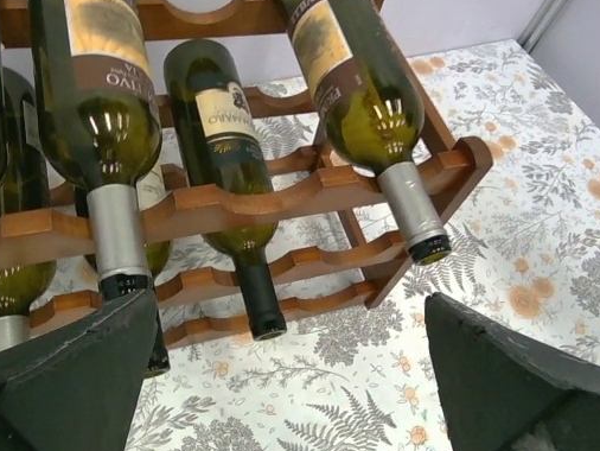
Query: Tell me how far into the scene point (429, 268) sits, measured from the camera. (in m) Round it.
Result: 0.60 metres.
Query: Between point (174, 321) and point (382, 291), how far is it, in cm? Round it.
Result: 23 centimetres.
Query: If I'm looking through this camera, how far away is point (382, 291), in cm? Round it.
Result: 52 centimetres.
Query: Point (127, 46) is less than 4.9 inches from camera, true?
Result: No.
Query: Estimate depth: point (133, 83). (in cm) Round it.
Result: 29 centimetres.
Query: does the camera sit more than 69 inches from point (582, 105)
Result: No.
